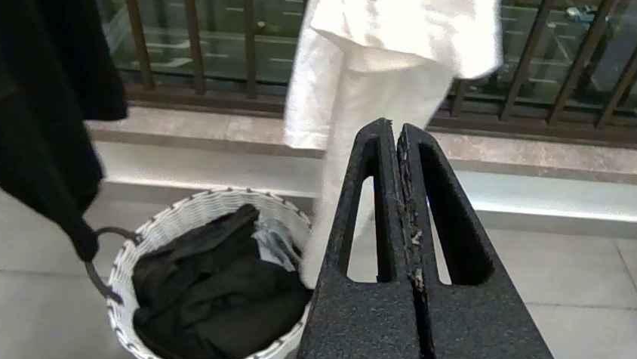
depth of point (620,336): 4 ft.
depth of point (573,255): 4 ft.
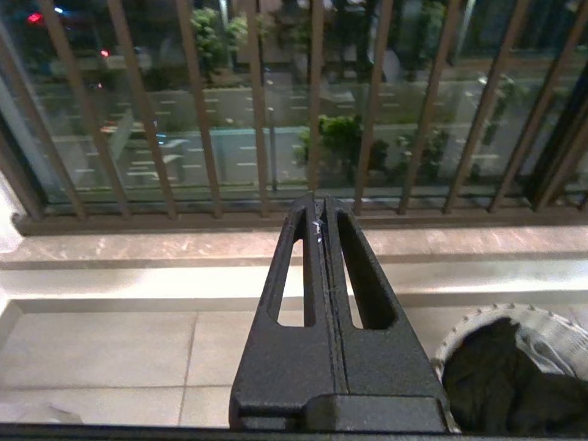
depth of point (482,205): 4 ft.
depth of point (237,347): 4 ft.
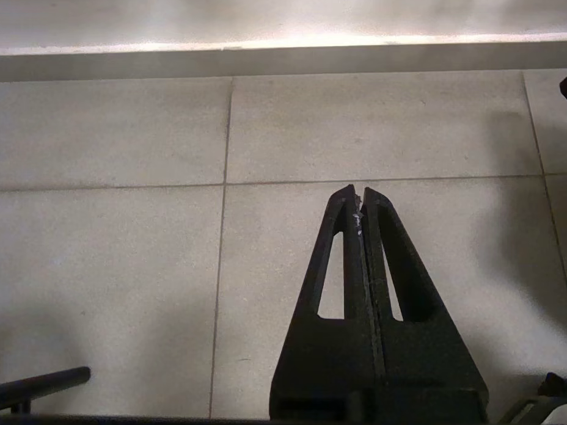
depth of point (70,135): 3 ft.
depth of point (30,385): 2 ft.
